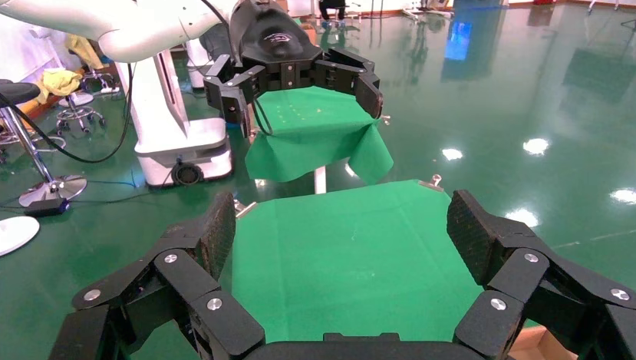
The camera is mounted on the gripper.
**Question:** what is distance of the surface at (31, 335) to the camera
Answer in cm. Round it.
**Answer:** 152 centimeters, roughly.

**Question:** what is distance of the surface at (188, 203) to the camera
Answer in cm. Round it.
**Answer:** 232 centimeters, roughly.

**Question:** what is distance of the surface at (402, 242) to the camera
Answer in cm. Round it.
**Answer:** 81 centimeters, roughly.

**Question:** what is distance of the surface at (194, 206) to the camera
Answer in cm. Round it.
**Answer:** 231 centimeters, roughly.

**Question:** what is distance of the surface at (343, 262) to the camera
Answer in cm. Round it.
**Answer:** 76 centimeters, roughly.

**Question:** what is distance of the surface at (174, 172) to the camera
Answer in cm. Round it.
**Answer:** 242 centimeters, roughly.

